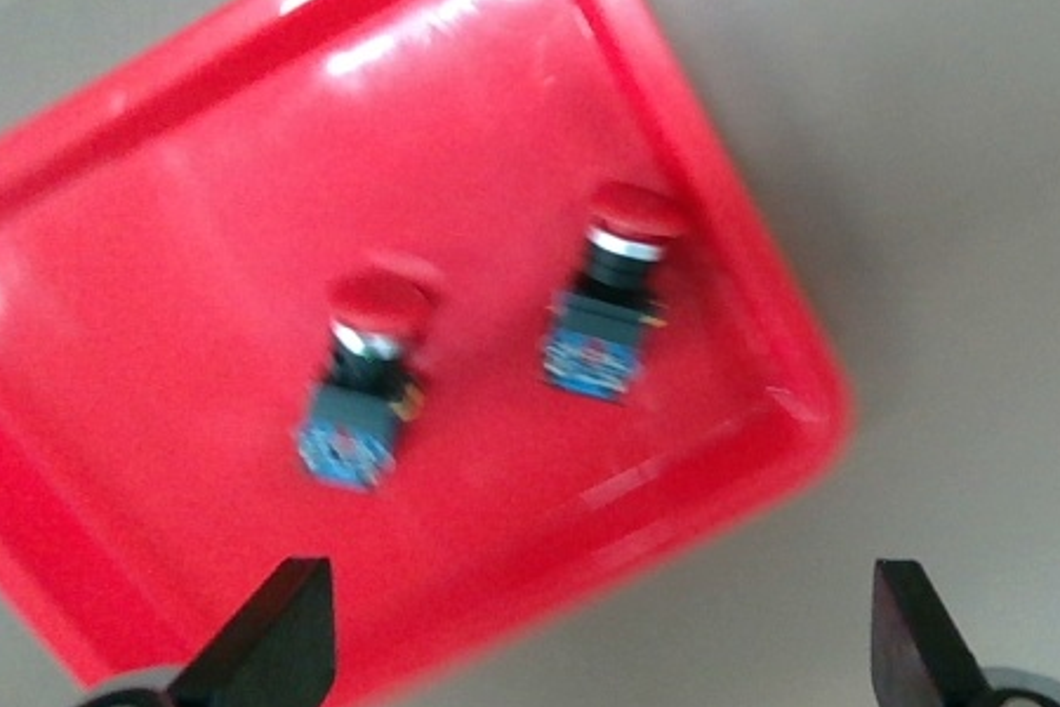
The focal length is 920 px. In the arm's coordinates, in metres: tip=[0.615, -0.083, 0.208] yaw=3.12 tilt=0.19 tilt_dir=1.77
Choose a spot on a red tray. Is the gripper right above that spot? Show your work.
Red tray: at (429, 93)
Going straight down, the gripper lands at: (614, 258)
Error right in the picture: about -0.069 m
Error up in the picture: about 0.063 m
Picture right, in the arm's axes = (cos(yaw), sin(yaw)) = (cos(3.12), sin(3.12)) = (-1.000, 0.022)
Picture up, in the arm's axes = (-sin(yaw), cos(yaw)) = (-0.022, -1.000)
Move = error right * picture right + error up * picture up = -0.069 * (-1.000, 0.022) + 0.063 * (-0.022, -1.000) = (0.068, -0.065) m
Target = tip + move = (0.615, -0.083) + (0.068, -0.065) = (0.683, -0.148) m
Length of the move = sqrt(0.068^2 + (-0.065)^2) = 0.094 m
Lined up (within 0.02 m)? 0.094 >= 0.02, so no
